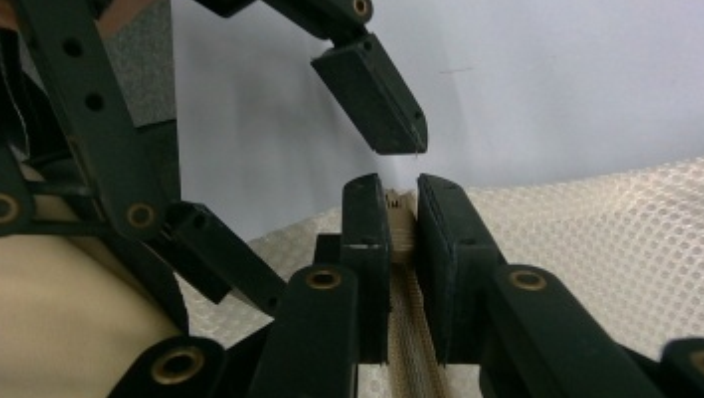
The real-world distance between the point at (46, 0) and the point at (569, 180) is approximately 161 mm.
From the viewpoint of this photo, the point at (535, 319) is 59 mm away.
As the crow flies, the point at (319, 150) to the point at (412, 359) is 95 mm.
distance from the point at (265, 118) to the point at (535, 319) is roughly 138 mm
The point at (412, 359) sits 94 mm from the camera.
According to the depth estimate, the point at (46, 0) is 78 mm from the camera.
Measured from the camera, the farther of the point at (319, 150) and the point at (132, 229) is the point at (319, 150).
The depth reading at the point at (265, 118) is 173 mm.
